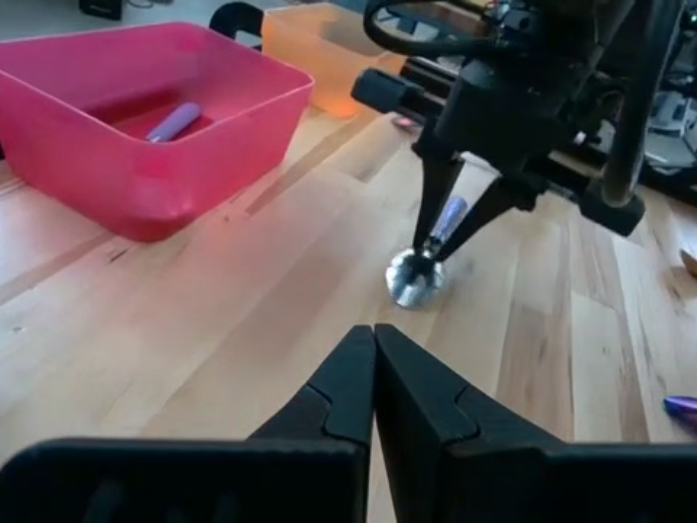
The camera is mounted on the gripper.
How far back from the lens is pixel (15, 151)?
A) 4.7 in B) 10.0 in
B) 10.0 in
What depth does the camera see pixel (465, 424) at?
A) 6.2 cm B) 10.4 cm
A) 6.2 cm
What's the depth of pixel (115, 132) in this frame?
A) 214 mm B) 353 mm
A) 214 mm
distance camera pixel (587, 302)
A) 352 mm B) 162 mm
A) 352 mm
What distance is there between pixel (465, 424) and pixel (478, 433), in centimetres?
0.3 cm.
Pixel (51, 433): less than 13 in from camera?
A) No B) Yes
B) Yes
